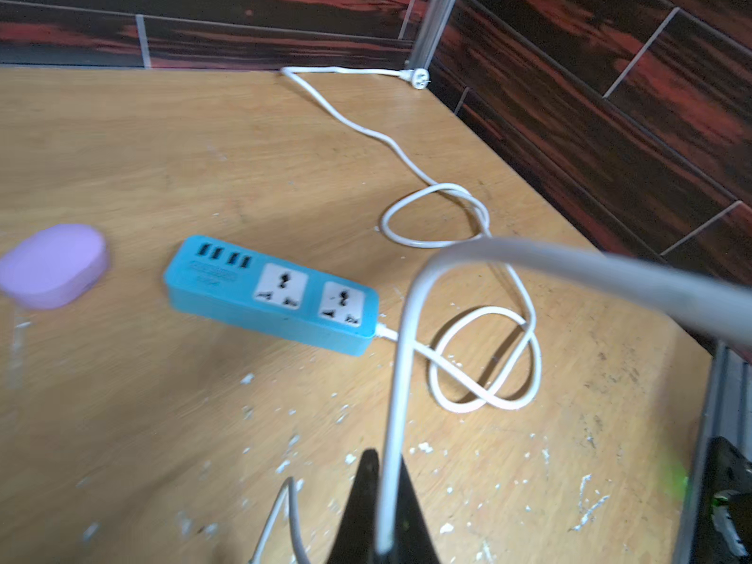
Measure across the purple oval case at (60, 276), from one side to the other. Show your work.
Actual size ~ 4.8 cm
Edges: (33, 235), (75, 299)
Size in pixels = sqrt((75 - 33)**2 + (299 - 235)**2) = 77 px
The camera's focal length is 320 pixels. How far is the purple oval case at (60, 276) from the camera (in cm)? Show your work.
Depth = focal length * actual size / size in pixels = 320 * 4.8 / 77 = 19.9 cm
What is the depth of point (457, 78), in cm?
66.2
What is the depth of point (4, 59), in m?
0.32
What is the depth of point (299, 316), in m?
0.24
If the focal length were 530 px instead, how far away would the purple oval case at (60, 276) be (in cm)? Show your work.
Depth = focal length * actual size / size in pixels = 530 * 4.8 / 77 = 33.0 cm
